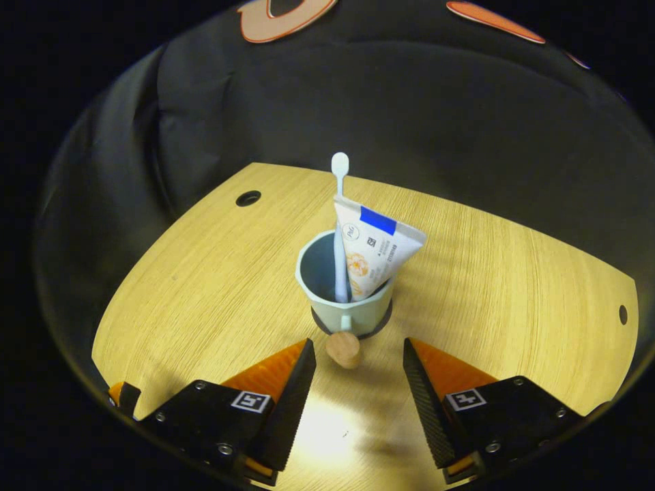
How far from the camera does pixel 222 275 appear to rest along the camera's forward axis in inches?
13.67

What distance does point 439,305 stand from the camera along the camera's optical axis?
26.0 cm

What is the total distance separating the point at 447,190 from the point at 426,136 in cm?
11.2

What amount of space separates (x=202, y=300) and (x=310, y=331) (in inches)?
7.79

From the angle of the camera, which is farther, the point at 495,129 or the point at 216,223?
the point at 216,223

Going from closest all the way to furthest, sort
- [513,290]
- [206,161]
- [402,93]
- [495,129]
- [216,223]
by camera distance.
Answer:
[495,129]
[402,93]
[513,290]
[216,223]
[206,161]

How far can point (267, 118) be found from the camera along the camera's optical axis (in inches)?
14.11

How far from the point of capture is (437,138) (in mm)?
233

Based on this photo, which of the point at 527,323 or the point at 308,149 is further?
the point at 308,149

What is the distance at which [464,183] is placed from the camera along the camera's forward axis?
272 millimetres

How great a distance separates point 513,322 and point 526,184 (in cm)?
23.2

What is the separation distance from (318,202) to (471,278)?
0.327 metres

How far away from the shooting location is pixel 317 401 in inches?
7.80

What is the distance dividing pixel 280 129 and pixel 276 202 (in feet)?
0.582

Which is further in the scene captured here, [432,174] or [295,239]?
[295,239]

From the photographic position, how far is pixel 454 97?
16.5 cm

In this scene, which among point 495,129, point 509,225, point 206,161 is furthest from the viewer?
point 206,161

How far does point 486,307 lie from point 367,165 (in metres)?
0.329

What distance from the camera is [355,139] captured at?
12.34 inches

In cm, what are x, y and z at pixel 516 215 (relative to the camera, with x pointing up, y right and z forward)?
(5.9, 29.8, 24.9)

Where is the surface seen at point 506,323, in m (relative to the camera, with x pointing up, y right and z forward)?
(-0.130, 0.257, 0.218)

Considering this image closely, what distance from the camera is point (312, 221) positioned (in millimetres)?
403

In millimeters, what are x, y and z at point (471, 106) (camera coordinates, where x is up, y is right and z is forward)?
(190, 159, 160)
